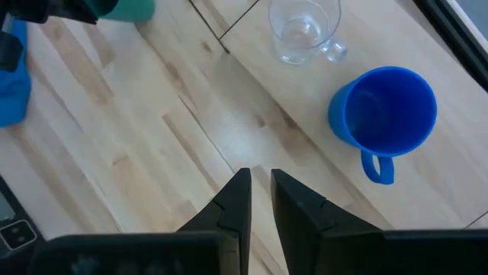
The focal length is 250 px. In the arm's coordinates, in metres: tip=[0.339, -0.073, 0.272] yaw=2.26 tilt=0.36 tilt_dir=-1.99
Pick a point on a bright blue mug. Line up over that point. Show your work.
Bright blue mug: at (383, 107)
Going straight down, the gripper lands at: (280, 143)
Gap right in the image ≈ 0.131 m
Gap up in the image ≈ 0.050 m
Image right, in the arm's axes = (cos(yaw), sin(yaw)) = (cos(2.26), sin(2.26)) = (-0.636, 0.772)
Image up, in the arm's axes = (-sin(yaw), cos(yaw)) = (-0.772, -0.636)
Move = gap right × image right + gap up × image up = 0.131 × (-0.636, 0.772) + 0.050 × (-0.772, -0.636) = (-0.122, 0.069) m
Goal = tip + move = (0.339, -0.073) + (-0.122, 0.069) = (0.217, -0.004) m
Distance to move = √((-0.122)² + 0.069²) = 0.140 m
Lined up already (within 0.02 m)? 0.140 ≥ 0.02, so no
